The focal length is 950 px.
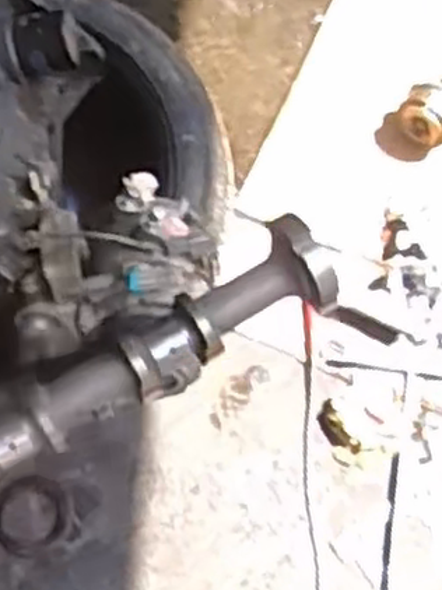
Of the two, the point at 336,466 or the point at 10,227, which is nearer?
the point at 10,227

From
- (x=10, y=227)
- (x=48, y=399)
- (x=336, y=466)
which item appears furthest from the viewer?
(x=336, y=466)

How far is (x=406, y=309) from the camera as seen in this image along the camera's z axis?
1219mm

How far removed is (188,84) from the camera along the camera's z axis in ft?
4.018

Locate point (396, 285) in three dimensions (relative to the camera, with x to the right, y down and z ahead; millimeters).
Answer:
(226, -10, 1226)

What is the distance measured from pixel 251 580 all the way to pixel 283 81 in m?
0.695

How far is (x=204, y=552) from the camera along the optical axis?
44.56 inches

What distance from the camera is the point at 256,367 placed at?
1.204 metres

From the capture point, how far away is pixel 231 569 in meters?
1.124

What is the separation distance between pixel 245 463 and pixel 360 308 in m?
0.248

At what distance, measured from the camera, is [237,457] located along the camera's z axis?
3.850ft

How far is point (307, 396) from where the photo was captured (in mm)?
1185

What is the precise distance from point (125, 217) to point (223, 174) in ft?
0.737

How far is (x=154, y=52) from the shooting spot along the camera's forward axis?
1225 millimetres

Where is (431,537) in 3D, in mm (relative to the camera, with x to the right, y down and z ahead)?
(253, 292, 1127)

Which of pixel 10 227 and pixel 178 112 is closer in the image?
pixel 10 227

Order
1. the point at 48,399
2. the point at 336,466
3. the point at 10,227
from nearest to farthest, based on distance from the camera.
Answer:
the point at 48,399
the point at 10,227
the point at 336,466

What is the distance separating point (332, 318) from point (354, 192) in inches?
7.74

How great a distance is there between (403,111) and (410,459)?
0.462 meters

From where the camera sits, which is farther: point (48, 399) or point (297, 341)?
point (297, 341)

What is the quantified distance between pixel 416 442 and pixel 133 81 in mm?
588

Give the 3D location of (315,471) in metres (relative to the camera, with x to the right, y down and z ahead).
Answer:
(0.117, 0.220, 1.162)

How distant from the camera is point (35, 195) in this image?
106.7 cm
